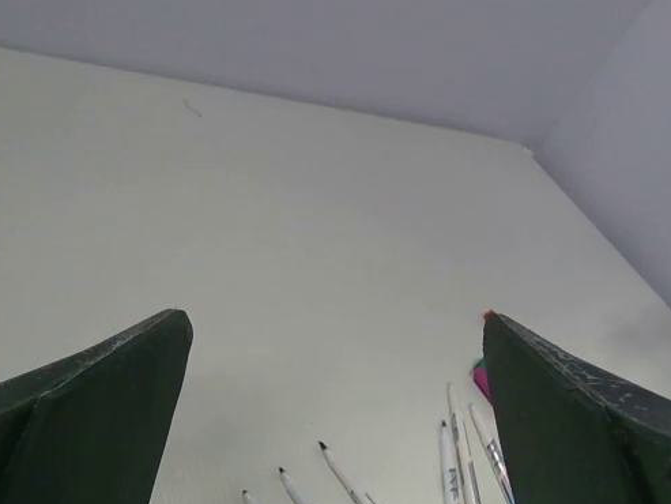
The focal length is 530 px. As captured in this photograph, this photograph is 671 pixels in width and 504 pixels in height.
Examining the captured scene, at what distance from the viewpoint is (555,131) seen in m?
0.951

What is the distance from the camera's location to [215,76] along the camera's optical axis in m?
0.659

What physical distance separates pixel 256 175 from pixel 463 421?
0.314 metres

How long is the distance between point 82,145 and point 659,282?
2.606ft

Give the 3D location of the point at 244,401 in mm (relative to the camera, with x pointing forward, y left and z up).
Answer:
(363, 62, -101)

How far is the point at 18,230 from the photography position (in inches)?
15.24

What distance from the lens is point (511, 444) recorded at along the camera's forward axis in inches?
4.66

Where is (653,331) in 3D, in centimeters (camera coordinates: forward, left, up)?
(67.6, -41.7, -10.4)

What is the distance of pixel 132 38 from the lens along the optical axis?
58.9cm

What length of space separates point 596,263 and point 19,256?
0.702 m

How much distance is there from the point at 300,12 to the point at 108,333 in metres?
0.450

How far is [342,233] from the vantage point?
0.545 meters

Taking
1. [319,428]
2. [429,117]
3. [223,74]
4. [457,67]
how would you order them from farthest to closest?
1. [429,117]
2. [457,67]
3. [223,74]
4. [319,428]

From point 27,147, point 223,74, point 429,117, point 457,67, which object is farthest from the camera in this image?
point 429,117

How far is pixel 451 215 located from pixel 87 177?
0.413 metres

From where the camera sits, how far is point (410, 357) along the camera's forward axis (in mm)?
457

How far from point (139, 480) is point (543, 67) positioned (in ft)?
2.907

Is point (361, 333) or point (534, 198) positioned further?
point (534, 198)

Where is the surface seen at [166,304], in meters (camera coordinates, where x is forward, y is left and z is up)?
(0.394, 0.123, -0.038)

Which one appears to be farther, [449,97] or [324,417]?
[449,97]

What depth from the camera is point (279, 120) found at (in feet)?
2.151

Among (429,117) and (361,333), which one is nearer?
(361,333)

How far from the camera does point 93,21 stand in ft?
1.839
